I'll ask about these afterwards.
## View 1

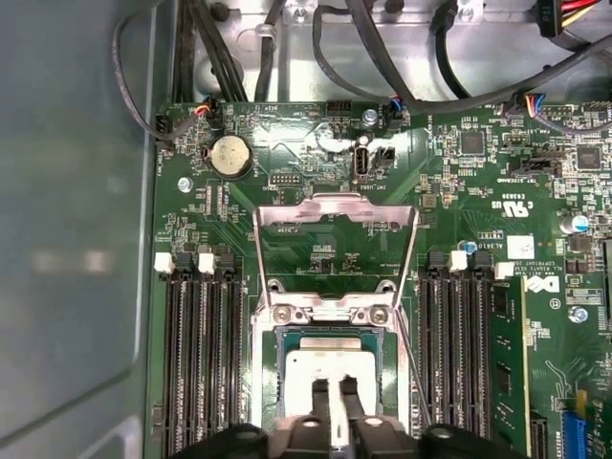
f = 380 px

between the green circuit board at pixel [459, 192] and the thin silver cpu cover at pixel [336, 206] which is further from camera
green circuit board
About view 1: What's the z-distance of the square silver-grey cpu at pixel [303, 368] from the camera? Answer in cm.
17.6
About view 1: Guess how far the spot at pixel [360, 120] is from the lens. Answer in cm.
19.5
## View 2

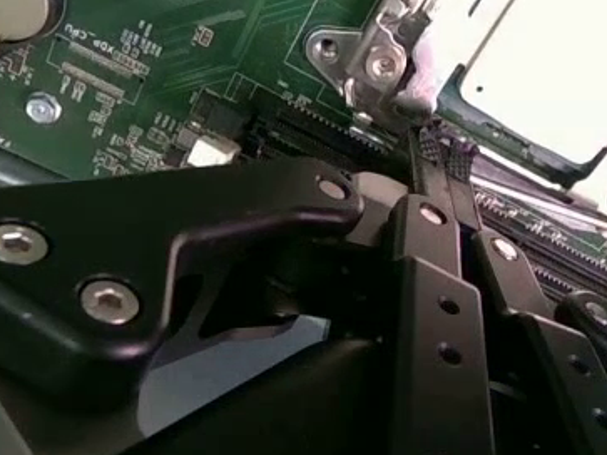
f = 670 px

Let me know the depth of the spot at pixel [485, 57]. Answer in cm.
13.9
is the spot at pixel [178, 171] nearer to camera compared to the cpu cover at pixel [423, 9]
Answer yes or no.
Yes
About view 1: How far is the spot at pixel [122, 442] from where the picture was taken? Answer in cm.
17.2
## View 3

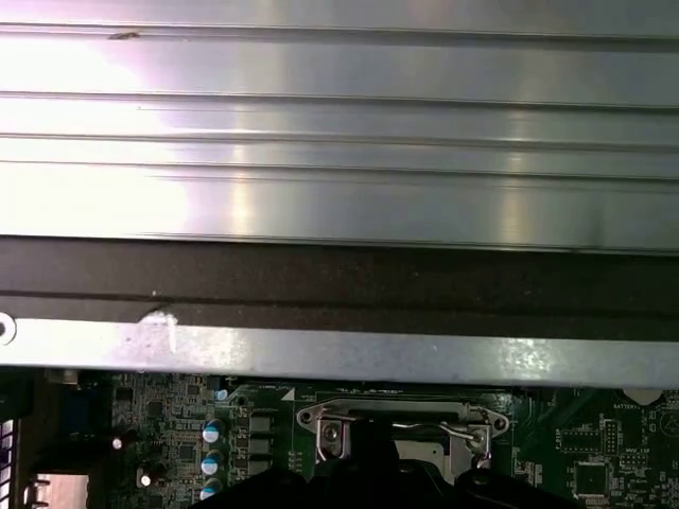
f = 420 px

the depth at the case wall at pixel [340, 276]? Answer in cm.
5.8
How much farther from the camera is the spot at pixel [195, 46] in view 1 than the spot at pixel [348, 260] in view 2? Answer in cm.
10.3
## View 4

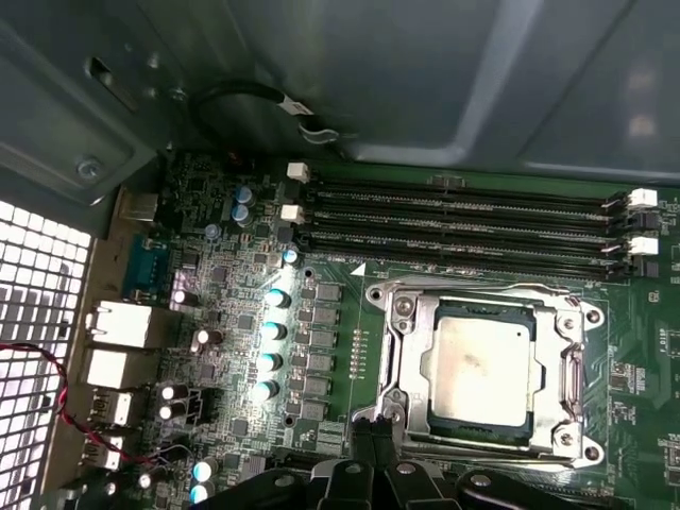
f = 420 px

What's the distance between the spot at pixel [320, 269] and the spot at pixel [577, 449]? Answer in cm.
13.0
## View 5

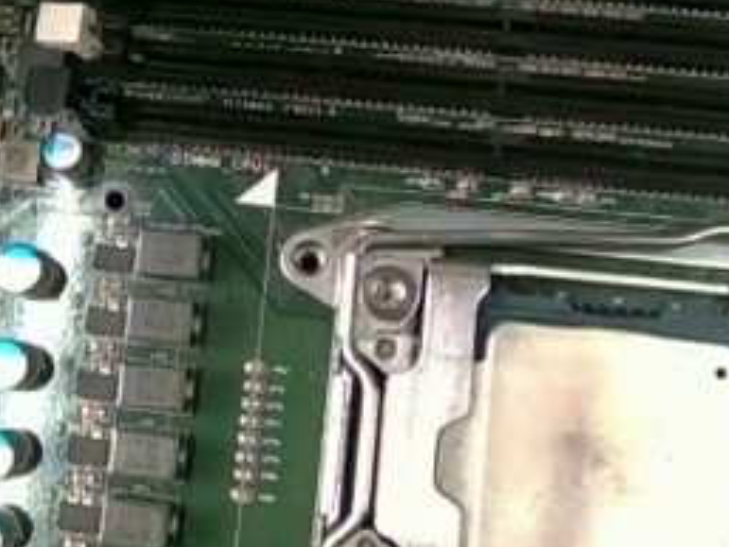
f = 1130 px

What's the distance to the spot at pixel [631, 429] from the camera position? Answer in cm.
17.1
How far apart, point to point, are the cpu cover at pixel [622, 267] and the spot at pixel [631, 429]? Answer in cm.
2.5
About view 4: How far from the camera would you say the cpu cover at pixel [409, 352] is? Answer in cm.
18.0
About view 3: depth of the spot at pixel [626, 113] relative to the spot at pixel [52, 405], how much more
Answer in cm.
3.5
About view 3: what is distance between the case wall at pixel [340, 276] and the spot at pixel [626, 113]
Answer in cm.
24.0
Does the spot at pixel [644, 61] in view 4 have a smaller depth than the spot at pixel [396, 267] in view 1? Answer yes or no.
Yes
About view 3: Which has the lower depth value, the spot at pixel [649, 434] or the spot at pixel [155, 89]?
spot at pixel [649, 434]
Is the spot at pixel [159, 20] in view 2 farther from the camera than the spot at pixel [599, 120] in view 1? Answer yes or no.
No
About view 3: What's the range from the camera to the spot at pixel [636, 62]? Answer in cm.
22.1
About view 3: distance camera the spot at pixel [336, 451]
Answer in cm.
20.0
